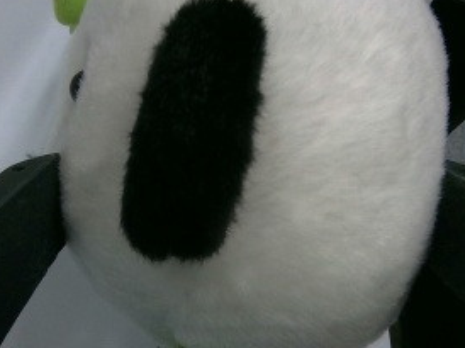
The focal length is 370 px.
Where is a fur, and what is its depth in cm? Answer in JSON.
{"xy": [316, 151], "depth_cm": 6.4}
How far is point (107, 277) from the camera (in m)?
0.08
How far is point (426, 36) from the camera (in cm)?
7.1
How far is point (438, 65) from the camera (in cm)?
7.3
